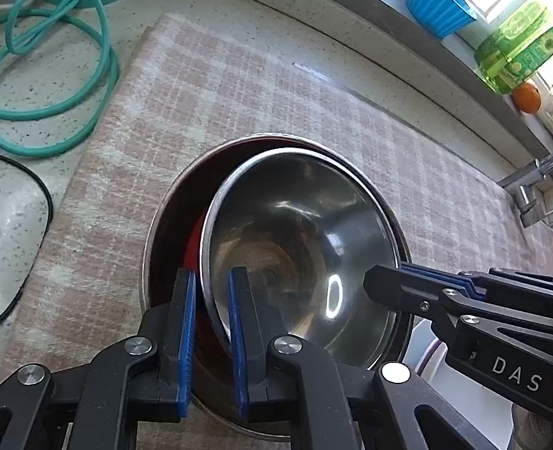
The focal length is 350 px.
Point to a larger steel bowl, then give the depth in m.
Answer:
(162,207), 0.129 m

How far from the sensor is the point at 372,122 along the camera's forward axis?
347mm

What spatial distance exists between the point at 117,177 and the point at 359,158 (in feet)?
0.69

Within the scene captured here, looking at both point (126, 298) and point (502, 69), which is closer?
point (126, 298)

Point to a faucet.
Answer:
[544,173]

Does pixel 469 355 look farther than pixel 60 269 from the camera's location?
No

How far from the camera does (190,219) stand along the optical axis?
0.451 ft

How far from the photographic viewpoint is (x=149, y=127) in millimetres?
217

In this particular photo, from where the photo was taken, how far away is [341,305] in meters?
0.19

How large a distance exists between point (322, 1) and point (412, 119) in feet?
0.66

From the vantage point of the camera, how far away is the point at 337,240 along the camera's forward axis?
7.55 inches

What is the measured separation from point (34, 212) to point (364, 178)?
0.21 m

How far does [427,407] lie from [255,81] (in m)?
0.28

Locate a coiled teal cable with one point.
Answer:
[39,114]

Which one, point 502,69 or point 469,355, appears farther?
point 502,69

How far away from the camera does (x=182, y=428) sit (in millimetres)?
172

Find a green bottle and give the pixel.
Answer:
[524, 42]

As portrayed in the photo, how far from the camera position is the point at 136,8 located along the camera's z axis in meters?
0.29

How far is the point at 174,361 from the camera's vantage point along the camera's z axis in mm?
76

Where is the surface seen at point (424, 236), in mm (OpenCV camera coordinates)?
(146, 14, 322)

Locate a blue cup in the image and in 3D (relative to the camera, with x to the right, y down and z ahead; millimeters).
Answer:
(438,5), at (245, -291, 382)

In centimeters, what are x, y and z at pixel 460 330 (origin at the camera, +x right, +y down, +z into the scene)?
(6.8, 3.9, 11.1)

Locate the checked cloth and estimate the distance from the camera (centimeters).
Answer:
[248, 93], 27.3 centimeters
